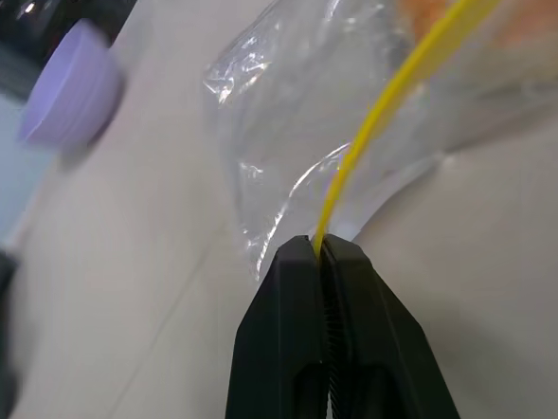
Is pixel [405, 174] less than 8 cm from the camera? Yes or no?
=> no
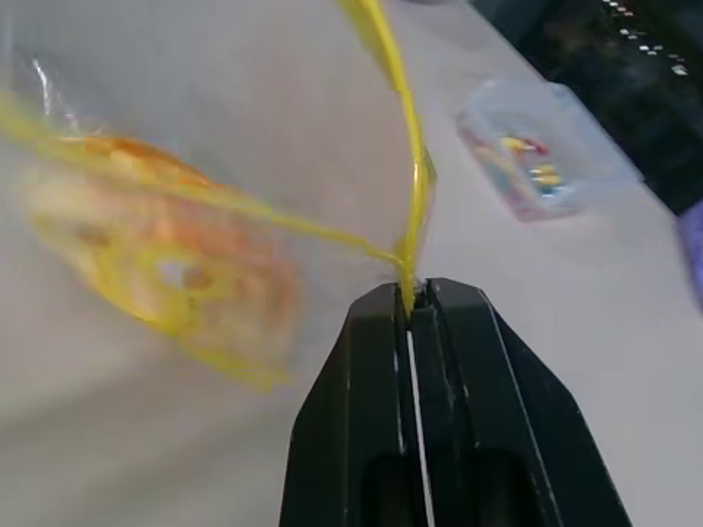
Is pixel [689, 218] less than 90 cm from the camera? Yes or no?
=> yes
